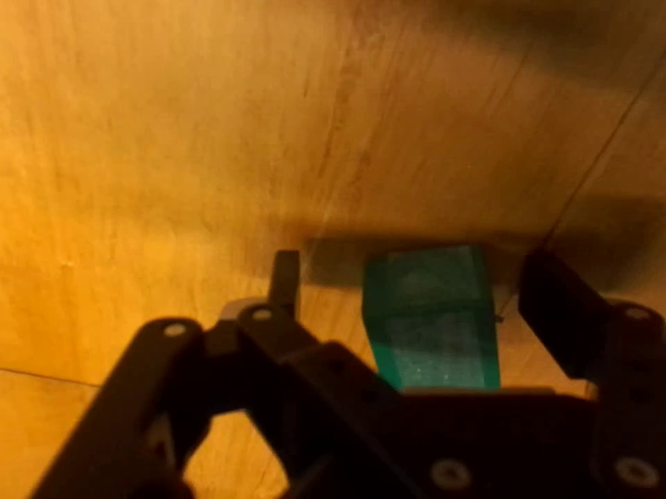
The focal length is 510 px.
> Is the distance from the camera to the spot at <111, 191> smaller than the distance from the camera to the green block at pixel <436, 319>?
No.
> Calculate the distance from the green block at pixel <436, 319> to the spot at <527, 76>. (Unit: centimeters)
7.0 cm.
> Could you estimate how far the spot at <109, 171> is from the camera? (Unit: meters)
0.165 m.
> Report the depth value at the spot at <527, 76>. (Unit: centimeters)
13.5 cm.
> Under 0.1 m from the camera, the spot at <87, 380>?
No.
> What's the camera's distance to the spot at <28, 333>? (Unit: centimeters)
21.7 cm.
